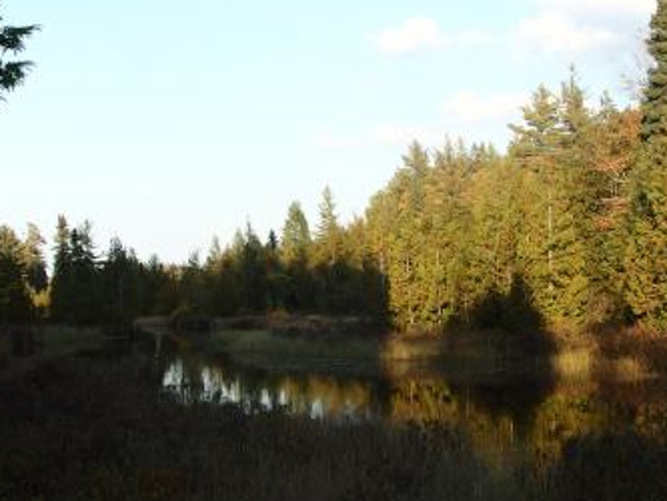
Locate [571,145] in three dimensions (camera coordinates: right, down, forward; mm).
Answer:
(17829, -7841, 73291)

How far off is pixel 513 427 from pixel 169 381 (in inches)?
511

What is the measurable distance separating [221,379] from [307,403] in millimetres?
11635

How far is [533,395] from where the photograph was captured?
28825 millimetres

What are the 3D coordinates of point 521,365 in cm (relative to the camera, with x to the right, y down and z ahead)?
(733, 447, 3811)

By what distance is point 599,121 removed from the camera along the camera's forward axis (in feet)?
231

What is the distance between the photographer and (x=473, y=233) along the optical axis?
52.6 meters

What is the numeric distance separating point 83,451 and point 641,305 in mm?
32119

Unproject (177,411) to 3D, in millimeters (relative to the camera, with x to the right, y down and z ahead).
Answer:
(-2434, 2537, 15769)

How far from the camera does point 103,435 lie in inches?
468

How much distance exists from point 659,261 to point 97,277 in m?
52.2

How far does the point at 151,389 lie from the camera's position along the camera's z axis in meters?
19.5

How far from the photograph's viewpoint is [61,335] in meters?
57.7

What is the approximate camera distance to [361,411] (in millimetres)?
22026

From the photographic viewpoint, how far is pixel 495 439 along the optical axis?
16438 mm

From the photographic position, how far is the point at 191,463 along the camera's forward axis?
11.0 m

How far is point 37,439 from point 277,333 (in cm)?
5244

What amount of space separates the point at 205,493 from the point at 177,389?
1244 cm
